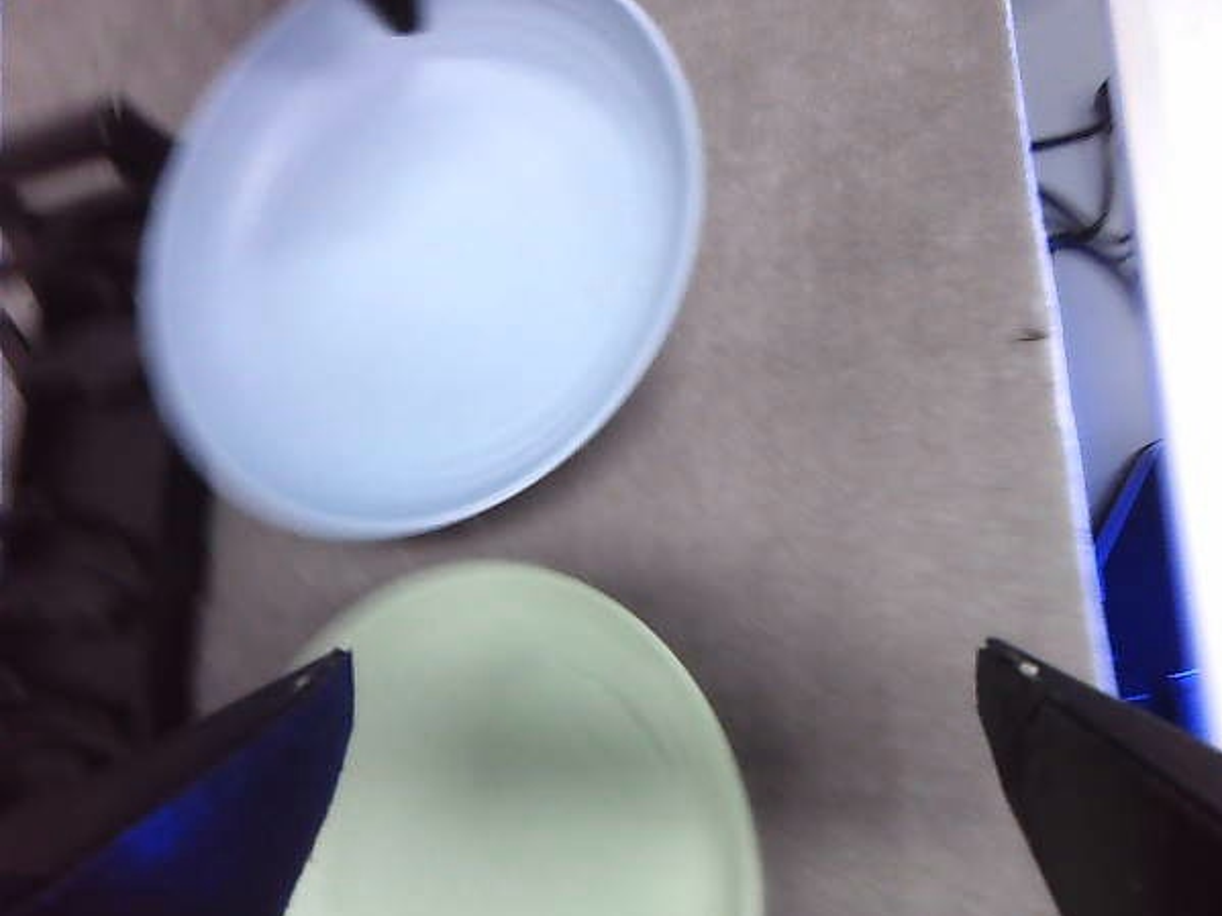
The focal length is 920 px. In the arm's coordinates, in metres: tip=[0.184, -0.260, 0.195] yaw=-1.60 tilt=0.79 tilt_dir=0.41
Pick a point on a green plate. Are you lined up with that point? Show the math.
Green plate: pixel (541, 815)
Where the gripper would land if lowered straight down: (902, 754)
Error right in the picture ≈ -0.124 m
Error up in the picture ≈ -0.018 m
Picture right, in the arm's axes = (cos(yaw), sin(yaw)) = (cos(-1.60), sin(-1.60)) = (-0.029, -1.000)
Picture up, in the arm's axes = (-sin(yaw), cos(yaw)) = (1.000, -0.029)
Move = error right * picture right + error up * picture up = -0.124 * (-0.029, -1.000) + (-0.018) * (1.000, -0.029) = (-0.014, 0.125) m
New position = tip + move = (0.184, -0.260) + (-0.014, 0.125) = (0.170, -0.135) m
Length of the move = sqrt((-0.014)^2 + 0.125^2) = 0.126 m
Lined up (within 0.02 m)? 0.126 >= 0.02, so no
